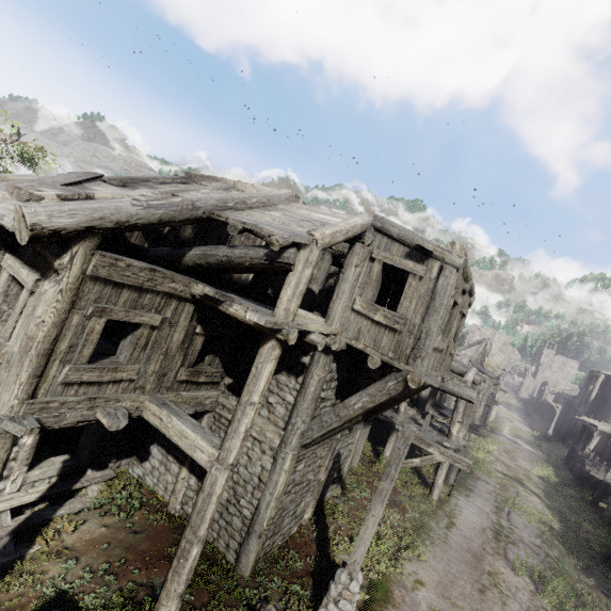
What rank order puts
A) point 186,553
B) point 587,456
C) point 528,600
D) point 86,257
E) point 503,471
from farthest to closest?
point 587,456, point 503,471, point 528,600, point 186,553, point 86,257

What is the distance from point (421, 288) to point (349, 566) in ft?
21.1

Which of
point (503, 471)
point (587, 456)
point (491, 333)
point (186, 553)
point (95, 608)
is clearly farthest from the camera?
point (491, 333)

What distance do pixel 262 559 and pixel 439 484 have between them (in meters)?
9.06

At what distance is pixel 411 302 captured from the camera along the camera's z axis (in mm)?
7579

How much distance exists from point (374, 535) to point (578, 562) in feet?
33.7

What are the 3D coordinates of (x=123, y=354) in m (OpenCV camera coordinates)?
(-3.63, 0.98, 6.96)

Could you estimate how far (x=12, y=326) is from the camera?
5.85m

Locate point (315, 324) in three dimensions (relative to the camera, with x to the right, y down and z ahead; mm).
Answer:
(218, 411, 7269)

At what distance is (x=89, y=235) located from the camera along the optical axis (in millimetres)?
5543

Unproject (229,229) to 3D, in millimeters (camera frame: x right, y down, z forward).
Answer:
(-1493, -1505, 6882)

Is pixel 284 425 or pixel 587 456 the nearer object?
pixel 284 425

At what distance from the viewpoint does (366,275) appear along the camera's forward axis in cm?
820

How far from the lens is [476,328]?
177 feet

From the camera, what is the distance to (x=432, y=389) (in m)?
19.0

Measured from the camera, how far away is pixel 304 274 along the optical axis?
6.39 metres

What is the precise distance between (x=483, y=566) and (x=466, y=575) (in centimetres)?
115

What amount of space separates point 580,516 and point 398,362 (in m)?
20.5

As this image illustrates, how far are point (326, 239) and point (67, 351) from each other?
16.2 feet

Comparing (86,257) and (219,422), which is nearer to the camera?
(86,257)

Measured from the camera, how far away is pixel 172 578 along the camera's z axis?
6.28 meters

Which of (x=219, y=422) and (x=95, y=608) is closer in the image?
(x=95, y=608)

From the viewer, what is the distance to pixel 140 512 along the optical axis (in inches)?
364
